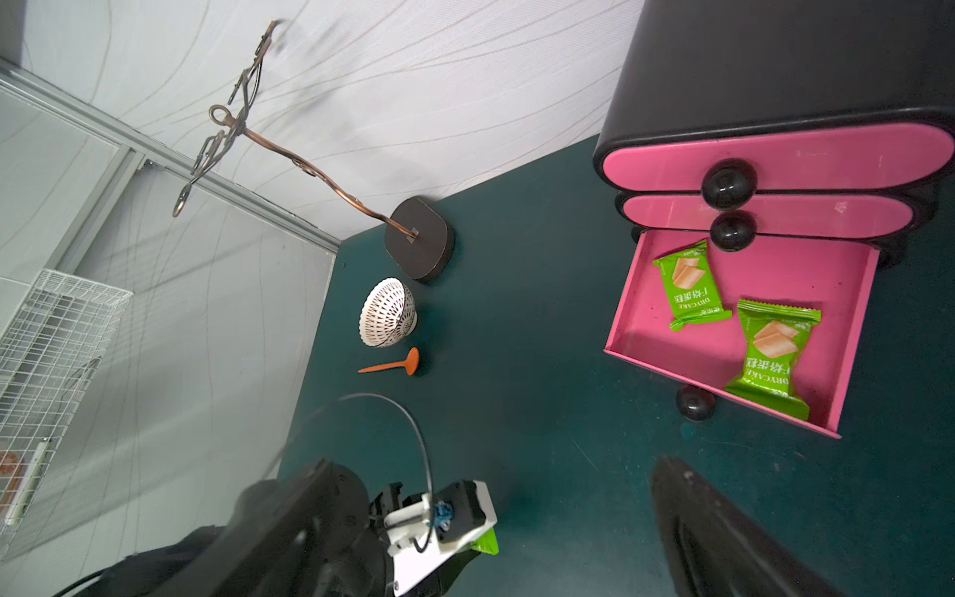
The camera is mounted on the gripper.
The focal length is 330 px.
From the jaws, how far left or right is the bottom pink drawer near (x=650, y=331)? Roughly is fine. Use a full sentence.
In the left-right direction, the bottom pink drawer near (x=650, y=331) is displaced from the claw by 7 in right.

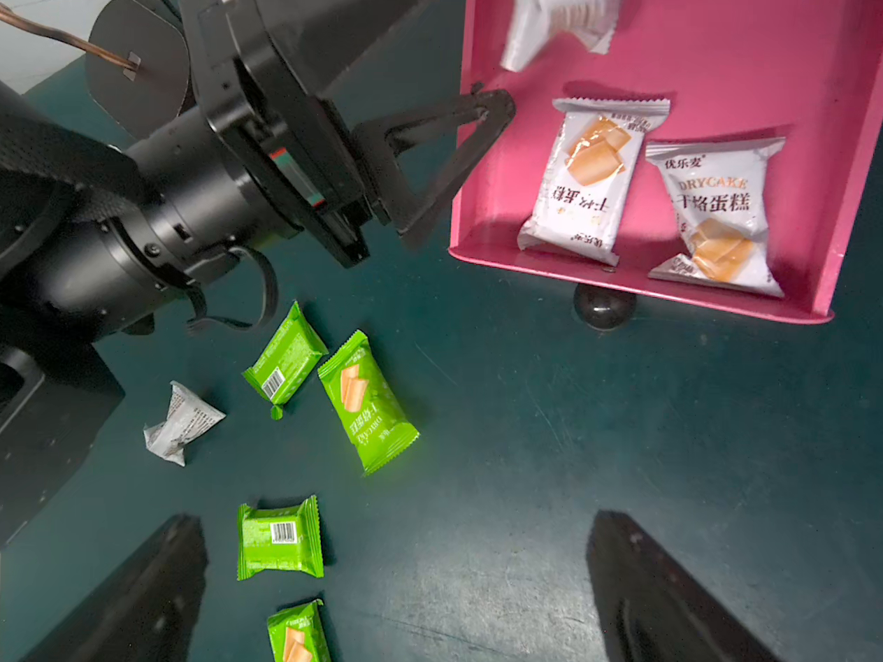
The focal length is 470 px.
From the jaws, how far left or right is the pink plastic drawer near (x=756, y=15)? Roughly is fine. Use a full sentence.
In the left-right direction, the pink plastic drawer near (x=756, y=15) is displaced from the claw by 6 in right.

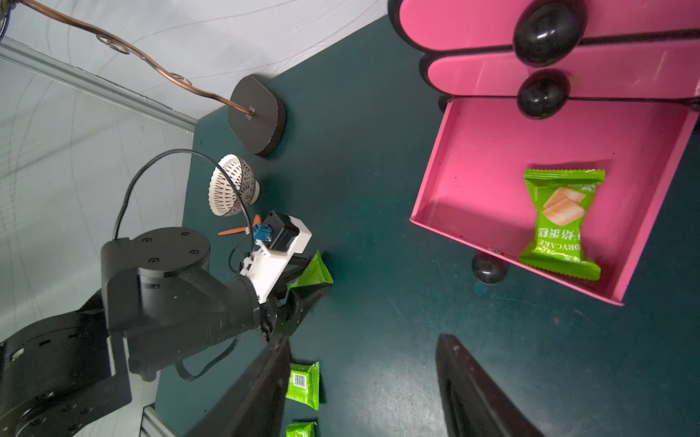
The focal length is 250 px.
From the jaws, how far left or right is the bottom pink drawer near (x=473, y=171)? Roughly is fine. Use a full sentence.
In the left-right direction, the bottom pink drawer near (x=473, y=171) is displaced from the claw by 5 in right.

